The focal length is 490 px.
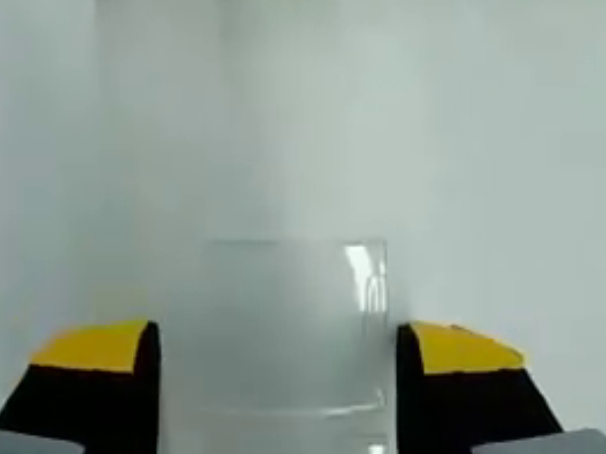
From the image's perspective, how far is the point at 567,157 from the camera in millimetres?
141

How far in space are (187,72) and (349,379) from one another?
100mm

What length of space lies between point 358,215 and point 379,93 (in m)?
0.037

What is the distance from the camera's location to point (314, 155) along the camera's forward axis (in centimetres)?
13.6

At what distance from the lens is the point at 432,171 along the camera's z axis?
13.8 centimetres

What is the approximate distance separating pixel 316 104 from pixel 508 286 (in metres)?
0.079

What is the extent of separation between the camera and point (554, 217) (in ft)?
0.455

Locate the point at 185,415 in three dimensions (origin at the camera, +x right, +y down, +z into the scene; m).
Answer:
(-0.032, 0.055, 0.128)

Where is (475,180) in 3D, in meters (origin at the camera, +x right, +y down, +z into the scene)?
(0.051, -0.012, 0.138)

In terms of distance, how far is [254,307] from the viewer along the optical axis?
5.19 inches

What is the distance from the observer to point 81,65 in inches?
5.27

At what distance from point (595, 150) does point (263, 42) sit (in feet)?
0.379

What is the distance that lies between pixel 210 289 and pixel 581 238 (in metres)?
0.114

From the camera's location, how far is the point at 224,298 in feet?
0.432

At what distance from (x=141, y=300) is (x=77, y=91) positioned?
66 mm

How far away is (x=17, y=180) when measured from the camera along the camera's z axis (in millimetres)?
130

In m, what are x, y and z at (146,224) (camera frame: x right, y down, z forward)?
(-0.043, 0.000, 0.132)

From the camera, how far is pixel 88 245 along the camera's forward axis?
0.130 m
